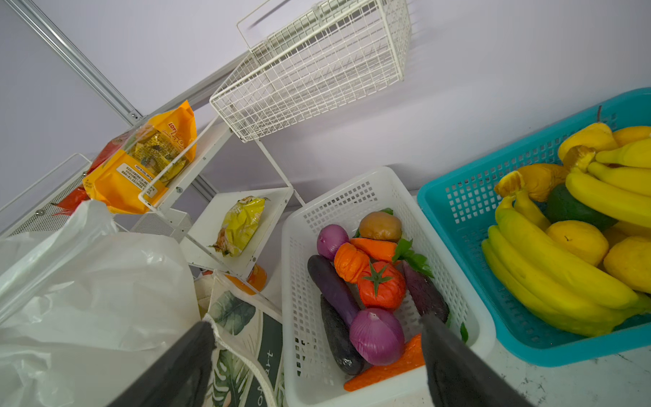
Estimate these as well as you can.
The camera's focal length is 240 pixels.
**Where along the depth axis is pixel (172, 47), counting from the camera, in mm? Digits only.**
478

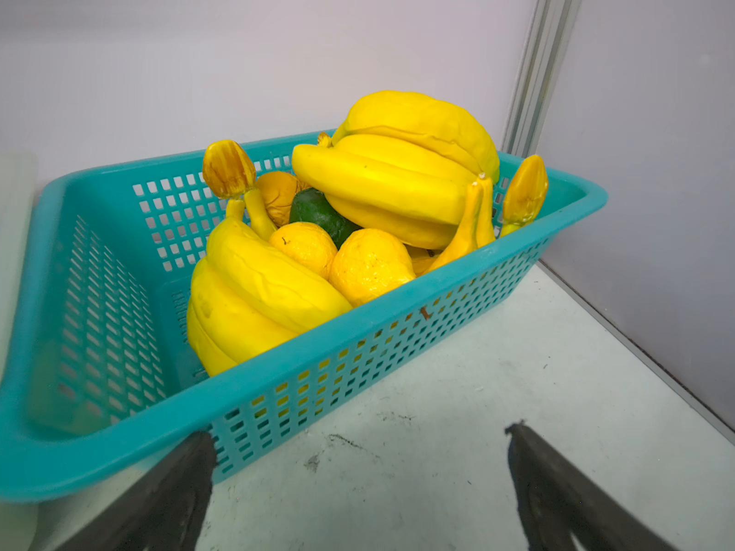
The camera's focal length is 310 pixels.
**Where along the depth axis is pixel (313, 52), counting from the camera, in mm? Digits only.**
326

